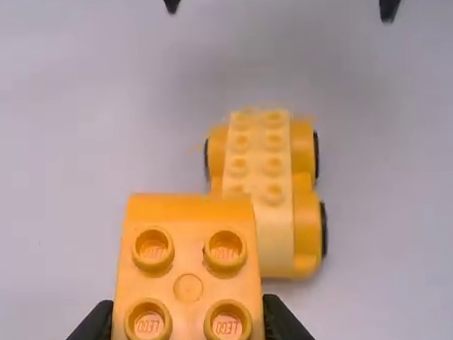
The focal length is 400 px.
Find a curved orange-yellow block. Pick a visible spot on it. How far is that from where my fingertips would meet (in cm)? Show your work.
Where the fingertips would meet: at (187, 320), depth ≈ 9.5 cm
Curved orange-yellow block: at (188, 285), depth ≈ 8.7 cm
Forward = object depth - fingertip depth = 8.7 - 9.5 = -0.8 cm
Right of the fingertips ≈ 0.0 cm
Down from the fingertips ≈ -1.0 cm
Total distance = √(forward² + right² + down²) = √((-0.8)² + 0.0² + (-1.0)²) = 1.3 cm
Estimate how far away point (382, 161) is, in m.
0.23
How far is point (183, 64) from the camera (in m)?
0.33
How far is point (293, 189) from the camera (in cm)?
18.5
